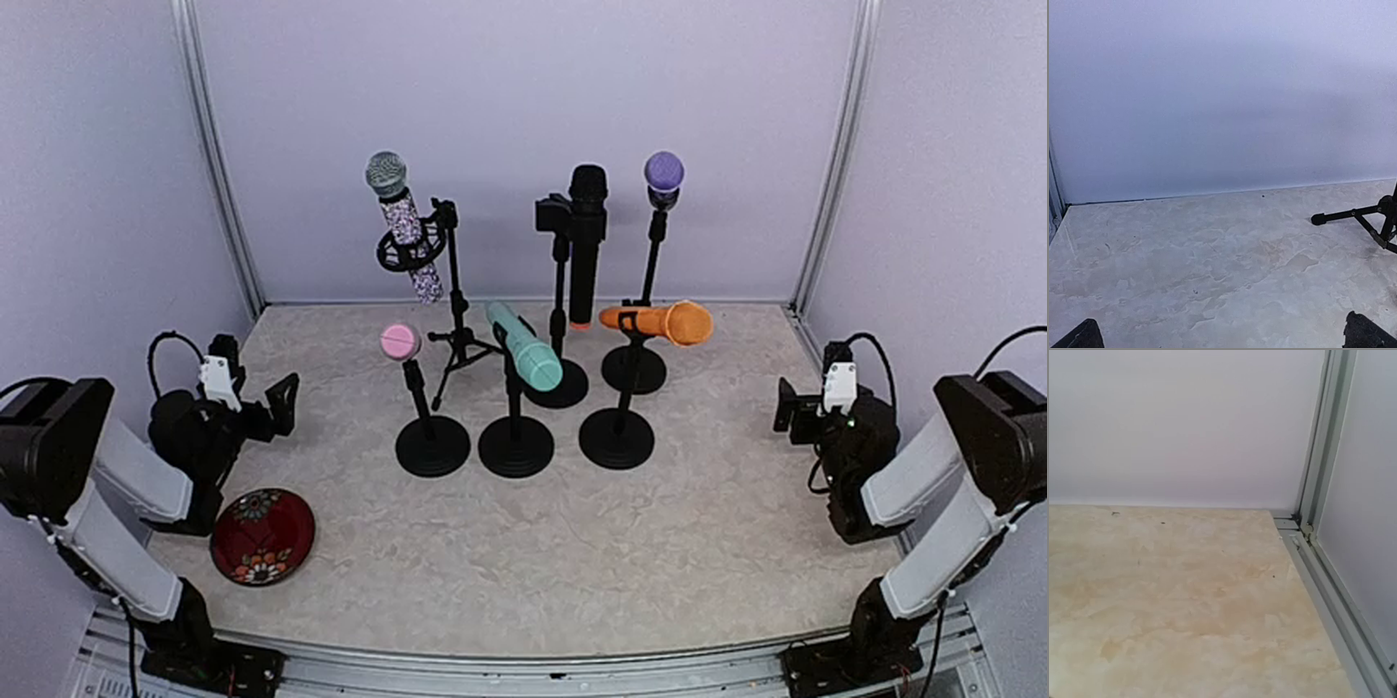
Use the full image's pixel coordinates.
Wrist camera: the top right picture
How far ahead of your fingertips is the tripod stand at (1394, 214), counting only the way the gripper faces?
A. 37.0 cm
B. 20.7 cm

B

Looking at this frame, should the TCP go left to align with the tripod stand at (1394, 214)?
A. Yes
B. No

B

